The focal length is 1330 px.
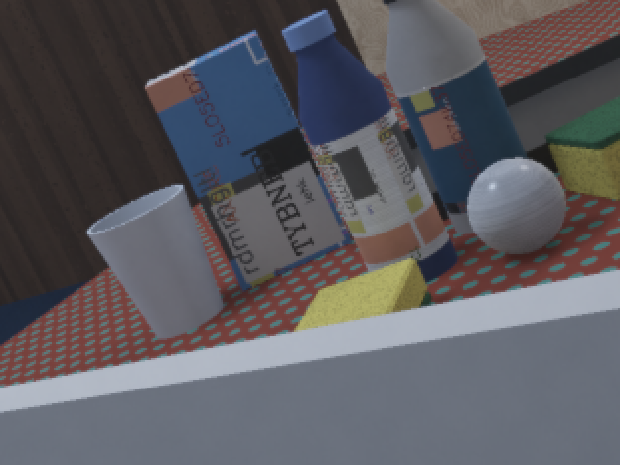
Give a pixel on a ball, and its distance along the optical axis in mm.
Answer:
(517, 205), 772 mm

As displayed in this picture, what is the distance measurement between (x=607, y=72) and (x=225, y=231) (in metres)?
0.374

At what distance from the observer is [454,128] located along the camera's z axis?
0.867 metres

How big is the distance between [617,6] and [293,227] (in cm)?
60.1

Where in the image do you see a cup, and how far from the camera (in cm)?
(159, 261), 95.0 cm

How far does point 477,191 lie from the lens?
0.787 m

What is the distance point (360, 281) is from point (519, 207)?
0.333 feet

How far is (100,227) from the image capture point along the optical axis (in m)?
0.993

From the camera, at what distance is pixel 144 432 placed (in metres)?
0.364

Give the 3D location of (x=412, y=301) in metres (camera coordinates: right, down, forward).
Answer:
(0.058, 0.039, 0.761)

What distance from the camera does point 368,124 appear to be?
81.0 centimetres

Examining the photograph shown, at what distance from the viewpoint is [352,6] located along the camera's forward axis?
1.724 meters

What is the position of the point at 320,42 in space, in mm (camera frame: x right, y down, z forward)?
(6, -115, 812)

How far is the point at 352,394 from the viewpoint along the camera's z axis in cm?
31.6

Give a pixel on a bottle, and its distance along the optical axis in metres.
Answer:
(446, 92), 0.861 metres

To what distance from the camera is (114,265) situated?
962 mm
